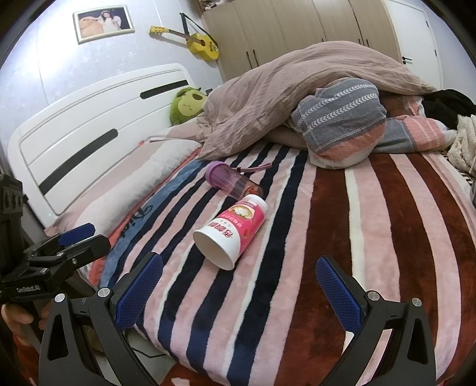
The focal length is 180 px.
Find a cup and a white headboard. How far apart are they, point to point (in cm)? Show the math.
Cup: at (223, 239), depth ≈ 25.2 cm
White headboard: at (109, 123), depth ≈ 75.1 cm
Difference across the image ≈ 82.7 cm
Depth difference = 75.1 - 25.2 = 49.9 cm
Total distance = sqrt(difference across the image^2 + depth difference^2) = sqrt(82.7^2 + 49.9^2) = 96.6 cm
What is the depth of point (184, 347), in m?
0.20
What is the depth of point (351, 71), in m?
0.35
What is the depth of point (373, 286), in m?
0.17
